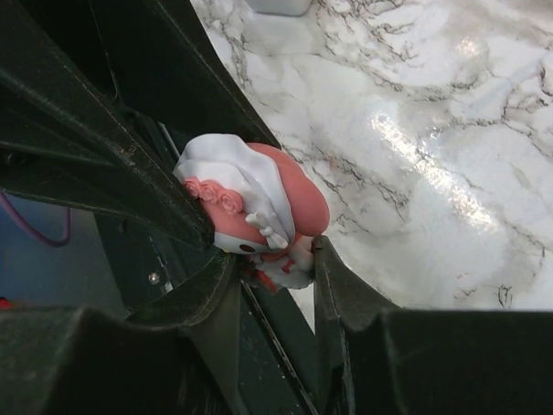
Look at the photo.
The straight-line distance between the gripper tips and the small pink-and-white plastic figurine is 4.8 centimetres.
